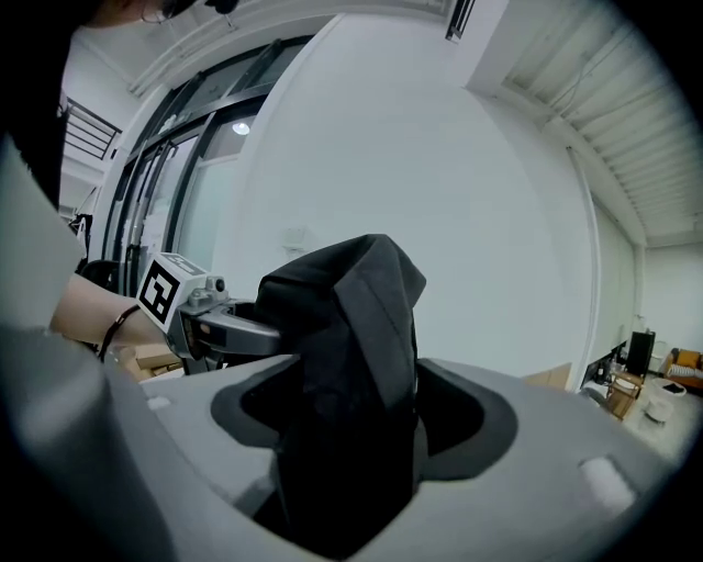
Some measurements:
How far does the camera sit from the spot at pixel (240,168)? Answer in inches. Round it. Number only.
23

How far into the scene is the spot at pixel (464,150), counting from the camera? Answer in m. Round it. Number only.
0.55

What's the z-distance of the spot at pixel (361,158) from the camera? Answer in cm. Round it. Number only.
57

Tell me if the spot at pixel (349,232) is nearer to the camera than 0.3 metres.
No.

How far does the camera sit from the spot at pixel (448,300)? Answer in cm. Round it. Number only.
55

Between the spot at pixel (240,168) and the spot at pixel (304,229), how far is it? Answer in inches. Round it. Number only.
18

